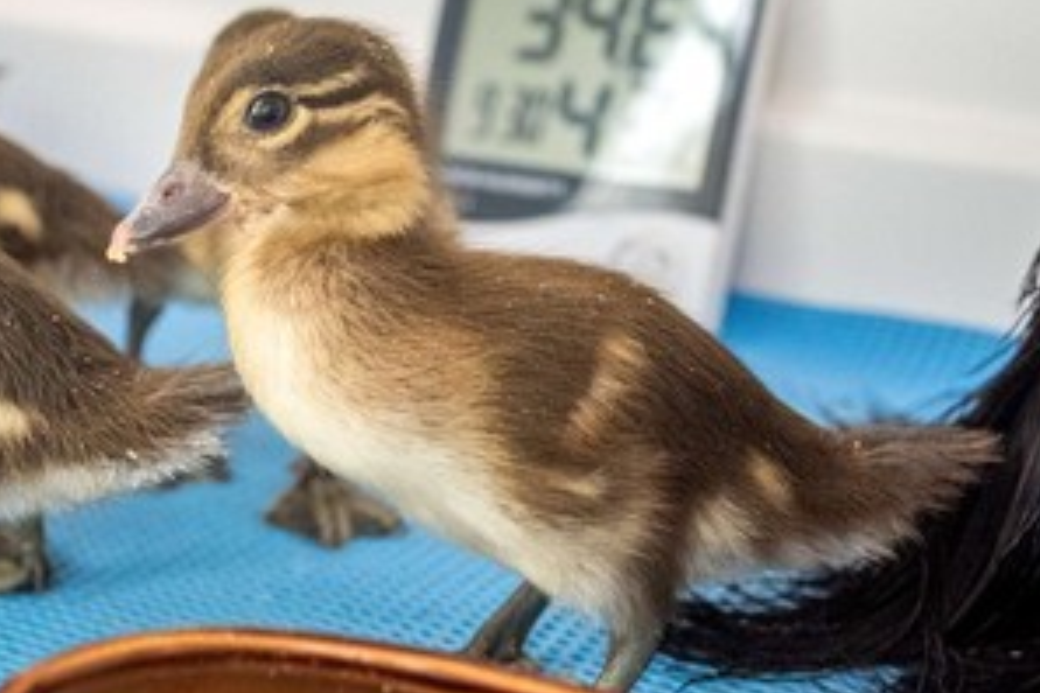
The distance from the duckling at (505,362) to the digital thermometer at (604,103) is 29.2 cm.
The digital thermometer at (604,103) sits 80.0 cm from the camera.
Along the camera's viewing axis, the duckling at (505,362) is 51.8 cm out.
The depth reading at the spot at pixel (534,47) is 81.3 cm.
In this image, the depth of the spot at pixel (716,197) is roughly 77.6 cm.
